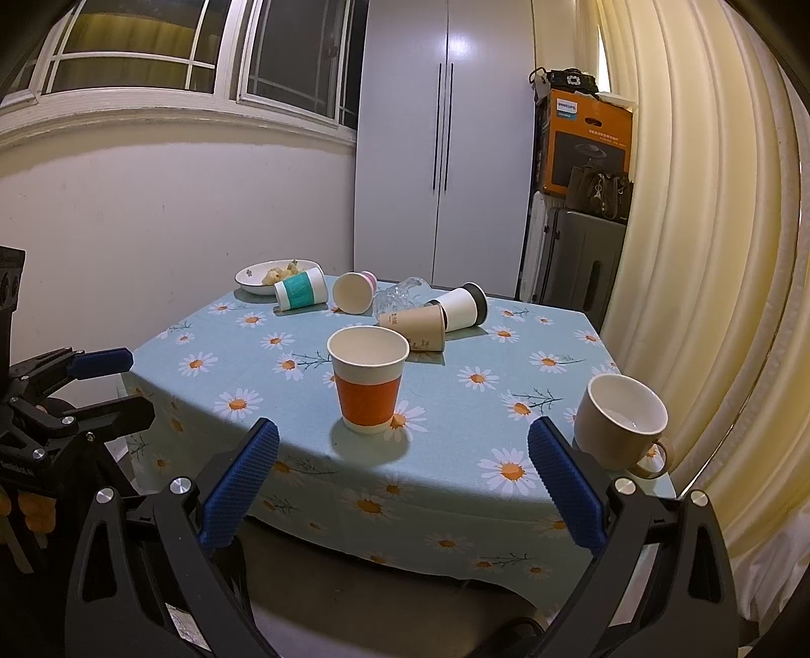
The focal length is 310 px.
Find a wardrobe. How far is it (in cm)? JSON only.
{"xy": [445, 126], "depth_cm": 140.6}
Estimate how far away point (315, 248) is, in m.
1.484
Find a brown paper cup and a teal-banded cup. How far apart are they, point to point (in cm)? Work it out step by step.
Brown paper cup: pixel (420, 325), depth ≈ 42.0 cm
Teal-banded cup: pixel (305, 289), depth ≈ 54.5 cm
Gap in the image plane ≈ 21.3 cm
Depth gap = 54.5 − 42.0 = 12.5 cm
Distance = √(gap in the image plane² + depth gap²) = √(21.3² + 12.5²) = 24.7 cm
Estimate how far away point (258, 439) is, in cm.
9.1
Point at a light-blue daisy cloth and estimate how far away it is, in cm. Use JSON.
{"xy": [445, 494], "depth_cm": 25.1}
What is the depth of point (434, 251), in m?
1.745
